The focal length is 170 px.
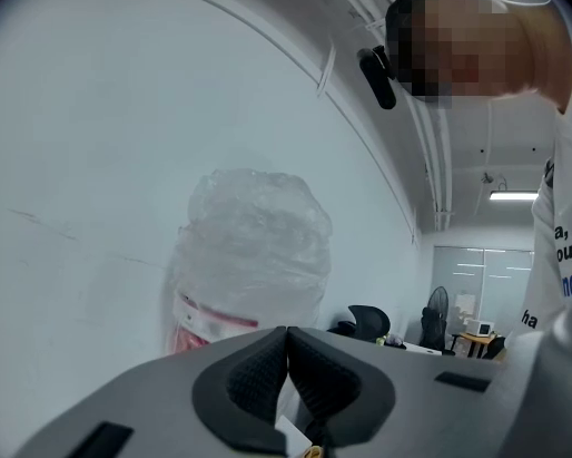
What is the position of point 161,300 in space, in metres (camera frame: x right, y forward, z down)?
(-0.261, 0.283, 0.144)

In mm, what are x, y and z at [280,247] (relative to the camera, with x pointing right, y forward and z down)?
(-5, 181, 21)

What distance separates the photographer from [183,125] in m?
0.331

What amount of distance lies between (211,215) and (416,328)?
13.148 feet

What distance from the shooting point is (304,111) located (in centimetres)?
62.1

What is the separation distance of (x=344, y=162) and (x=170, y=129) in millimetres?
747

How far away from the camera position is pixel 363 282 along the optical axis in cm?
93.3

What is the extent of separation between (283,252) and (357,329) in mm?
618

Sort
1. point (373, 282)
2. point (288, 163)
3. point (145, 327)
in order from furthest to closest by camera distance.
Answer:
point (373, 282)
point (288, 163)
point (145, 327)

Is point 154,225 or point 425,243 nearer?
point 154,225

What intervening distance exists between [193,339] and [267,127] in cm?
56.7

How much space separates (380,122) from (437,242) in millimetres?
3062

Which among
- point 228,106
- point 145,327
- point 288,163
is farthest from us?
point 288,163

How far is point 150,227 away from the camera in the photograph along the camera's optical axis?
0.935 feet

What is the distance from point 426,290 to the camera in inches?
104.40

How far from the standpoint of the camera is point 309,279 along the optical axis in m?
0.199

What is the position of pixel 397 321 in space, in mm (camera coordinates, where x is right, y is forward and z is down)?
(1496, 1782, 1192)

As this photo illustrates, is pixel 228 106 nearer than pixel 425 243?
Yes

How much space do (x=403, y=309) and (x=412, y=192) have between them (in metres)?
1.794

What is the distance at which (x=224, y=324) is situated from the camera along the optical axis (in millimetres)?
164

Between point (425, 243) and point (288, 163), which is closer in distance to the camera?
point (288, 163)

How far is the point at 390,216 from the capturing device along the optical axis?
1.328 metres

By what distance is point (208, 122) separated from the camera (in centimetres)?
37.2
